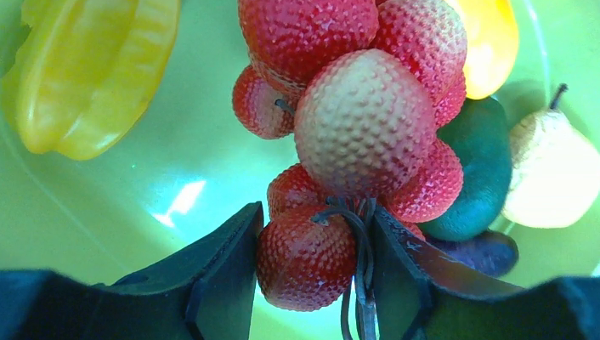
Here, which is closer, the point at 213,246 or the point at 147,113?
the point at 213,246

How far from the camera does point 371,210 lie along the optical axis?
12.4 cm

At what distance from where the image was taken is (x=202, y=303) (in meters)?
0.070

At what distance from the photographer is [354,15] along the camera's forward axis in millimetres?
99

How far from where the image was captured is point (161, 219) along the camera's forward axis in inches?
8.46

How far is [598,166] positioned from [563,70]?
69 mm

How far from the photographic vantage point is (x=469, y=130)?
0.691ft

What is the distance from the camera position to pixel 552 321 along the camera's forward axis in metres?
0.034

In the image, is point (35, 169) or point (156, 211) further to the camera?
point (156, 211)

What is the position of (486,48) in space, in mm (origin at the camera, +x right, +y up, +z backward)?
(105, 68, -198)

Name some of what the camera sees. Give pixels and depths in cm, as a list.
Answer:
- yellow star fruit (85, 52): 13.4 cm

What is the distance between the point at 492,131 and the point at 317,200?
0.141 m

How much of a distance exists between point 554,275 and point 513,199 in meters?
0.070

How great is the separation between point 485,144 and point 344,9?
6.07 inches

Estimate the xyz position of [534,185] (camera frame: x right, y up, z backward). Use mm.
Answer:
(150, -10, -224)

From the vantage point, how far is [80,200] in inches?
7.31

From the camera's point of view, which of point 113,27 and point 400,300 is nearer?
point 400,300

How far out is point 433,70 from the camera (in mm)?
109
